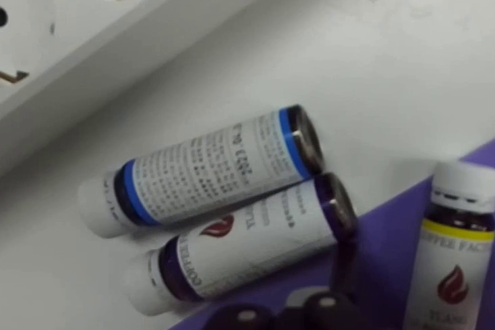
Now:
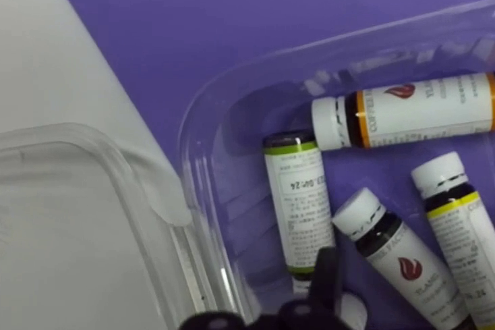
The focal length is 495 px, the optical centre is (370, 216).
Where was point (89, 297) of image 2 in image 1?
out of view
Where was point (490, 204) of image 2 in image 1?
out of view
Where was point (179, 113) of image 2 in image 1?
out of view
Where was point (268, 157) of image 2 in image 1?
out of view
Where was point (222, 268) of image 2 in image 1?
out of view
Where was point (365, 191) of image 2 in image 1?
out of view
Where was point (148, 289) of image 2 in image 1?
out of view
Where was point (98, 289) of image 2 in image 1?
out of view
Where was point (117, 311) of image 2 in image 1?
out of view
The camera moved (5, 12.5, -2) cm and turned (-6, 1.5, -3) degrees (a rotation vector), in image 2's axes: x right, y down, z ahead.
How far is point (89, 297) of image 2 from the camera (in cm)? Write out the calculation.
Same point in image 1: out of view, so can't triangulate
Depth by eye ~ 25.3 cm
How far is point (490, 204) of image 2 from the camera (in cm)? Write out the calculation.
Same point in image 1: out of view, so can't triangulate
Depth by eye ~ 23.1 cm
